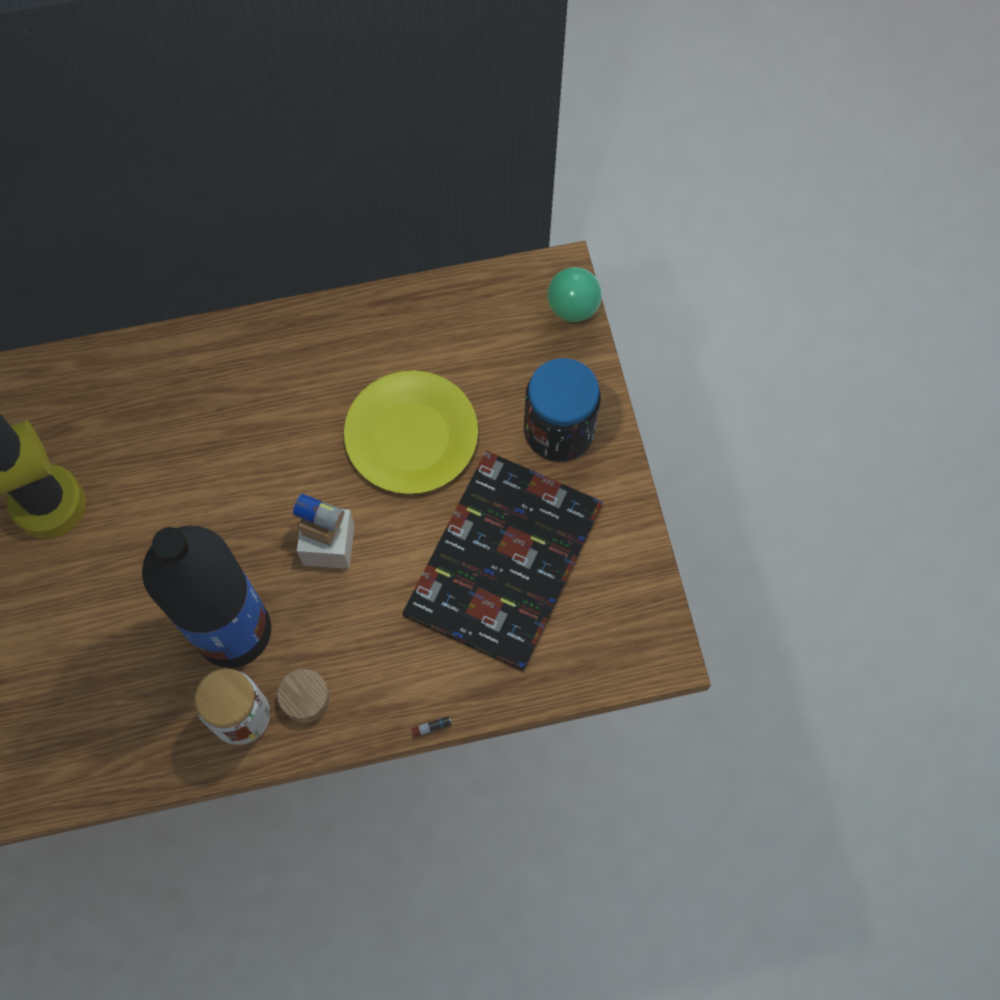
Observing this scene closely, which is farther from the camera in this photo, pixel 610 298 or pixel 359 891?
pixel 610 298

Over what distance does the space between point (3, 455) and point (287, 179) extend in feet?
1.916

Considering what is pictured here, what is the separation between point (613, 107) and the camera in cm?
272.1

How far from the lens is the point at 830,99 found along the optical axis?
8.960ft

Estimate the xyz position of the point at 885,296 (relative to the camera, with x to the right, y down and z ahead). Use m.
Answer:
(0.764, -0.403, 2.566)

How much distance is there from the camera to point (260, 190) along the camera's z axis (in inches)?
67.91

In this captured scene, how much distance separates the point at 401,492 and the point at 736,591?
1016mm

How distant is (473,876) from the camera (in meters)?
2.174

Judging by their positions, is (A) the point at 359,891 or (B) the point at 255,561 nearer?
(B) the point at 255,561

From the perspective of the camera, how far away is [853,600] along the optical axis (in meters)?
2.346

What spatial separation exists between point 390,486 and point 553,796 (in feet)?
2.973

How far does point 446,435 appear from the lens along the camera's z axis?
61.18 inches

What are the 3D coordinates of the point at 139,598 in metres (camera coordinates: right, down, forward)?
(-0.414, 0.113, 1.485)

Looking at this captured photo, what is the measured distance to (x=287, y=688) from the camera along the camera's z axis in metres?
1.424

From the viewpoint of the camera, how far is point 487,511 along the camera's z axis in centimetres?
151.4

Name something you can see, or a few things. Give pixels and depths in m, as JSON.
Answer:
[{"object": "battery", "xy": [318, 512], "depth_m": 1.402}, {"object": "jar", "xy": [561, 409], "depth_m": 1.443}]

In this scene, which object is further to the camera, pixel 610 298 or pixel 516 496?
pixel 610 298

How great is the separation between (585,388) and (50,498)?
61.6cm
